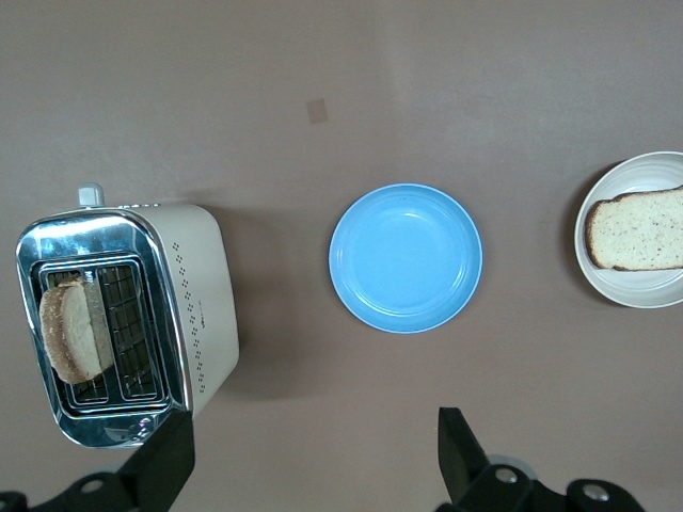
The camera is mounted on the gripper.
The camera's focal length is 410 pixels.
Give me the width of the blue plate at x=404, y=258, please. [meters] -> Approx. 0.203 meters.
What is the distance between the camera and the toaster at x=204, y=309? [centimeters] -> Approx. 46.9 centimeters.
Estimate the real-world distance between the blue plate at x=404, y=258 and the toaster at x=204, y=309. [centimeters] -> Approx. 26.2 centimeters.
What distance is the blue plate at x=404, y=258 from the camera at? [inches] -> Approx. 21.9 inches.
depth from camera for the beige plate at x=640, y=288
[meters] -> Approx. 0.542 meters.
